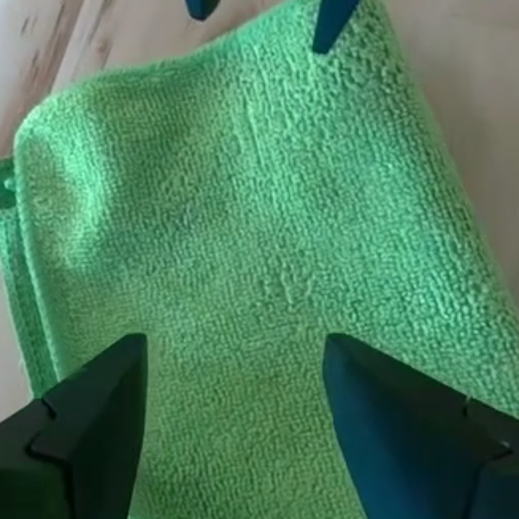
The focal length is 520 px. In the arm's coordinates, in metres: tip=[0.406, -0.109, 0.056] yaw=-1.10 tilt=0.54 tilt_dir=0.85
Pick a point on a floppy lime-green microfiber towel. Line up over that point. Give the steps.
Floppy lime-green microfiber towel: pixel (230, 218)
Spot straight below the gripper: (267, 354)
Offset right in the picture: about -0.011 m
Offset up in the picture: about 0.044 m
Picture right, in the arm's axes = (cos(yaw), sin(yaw)) = (cos(-1.10), sin(-1.10)) = (0.454, -0.891)
Picture up, in the arm's axes = (-sin(yaw), cos(yaw)) = (0.891, 0.454)
Move = offset right * picture right + offset up * picture up = -0.011 * (0.454, -0.891) + 0.044 * (0.891, 0.454) = (0.034, 0.030) m
Target = tip + move = (0.406, -0.109) + (0.034, 0.030) = (0.440, -0.079) m
Distance to move = sqrt(0.034^2 + 0.030^2) = 0.045 m
Lined up before the move (within 0.02 m)? 0.045 >= 0.02, so no
